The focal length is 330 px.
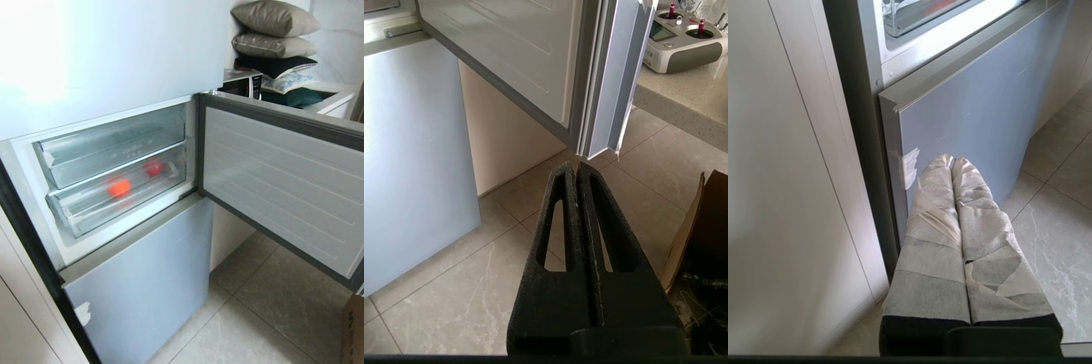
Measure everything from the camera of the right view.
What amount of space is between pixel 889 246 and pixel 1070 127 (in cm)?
121.8

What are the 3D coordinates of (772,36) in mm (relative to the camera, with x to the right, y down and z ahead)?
(-160, -170, 392)

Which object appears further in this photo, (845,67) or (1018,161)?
(1018,161)

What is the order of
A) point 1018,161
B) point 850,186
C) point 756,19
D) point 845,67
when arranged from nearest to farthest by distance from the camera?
point 756,19 → point 845,67 → point 850,186 → point 1018,161

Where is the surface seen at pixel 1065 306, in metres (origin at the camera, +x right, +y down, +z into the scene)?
(0.537, 0.432, 1.111)

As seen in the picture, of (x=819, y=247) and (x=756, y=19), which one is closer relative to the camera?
(x=756, y=19)

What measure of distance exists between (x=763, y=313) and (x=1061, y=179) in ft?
4.213

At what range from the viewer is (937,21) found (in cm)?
59.0

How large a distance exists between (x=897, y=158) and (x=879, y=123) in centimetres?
7.0

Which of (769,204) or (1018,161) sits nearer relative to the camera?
(769,204)

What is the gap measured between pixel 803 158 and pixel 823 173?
0.208ft

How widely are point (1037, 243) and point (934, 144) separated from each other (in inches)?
32.36

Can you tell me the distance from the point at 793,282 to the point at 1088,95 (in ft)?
6.015

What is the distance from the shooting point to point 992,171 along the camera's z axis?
102.2 cm

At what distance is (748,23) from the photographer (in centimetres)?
36.6

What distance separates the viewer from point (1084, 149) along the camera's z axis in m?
1.572

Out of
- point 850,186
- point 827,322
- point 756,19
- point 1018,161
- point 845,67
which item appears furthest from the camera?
point 1018,161

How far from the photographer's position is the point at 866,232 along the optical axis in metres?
0.825

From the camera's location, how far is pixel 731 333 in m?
0.656

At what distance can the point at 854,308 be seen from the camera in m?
1.029

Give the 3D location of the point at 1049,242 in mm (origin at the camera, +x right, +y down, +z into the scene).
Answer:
(546, 235, 1271)

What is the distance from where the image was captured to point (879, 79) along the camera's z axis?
0.544m

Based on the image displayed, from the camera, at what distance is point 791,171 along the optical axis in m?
0.533
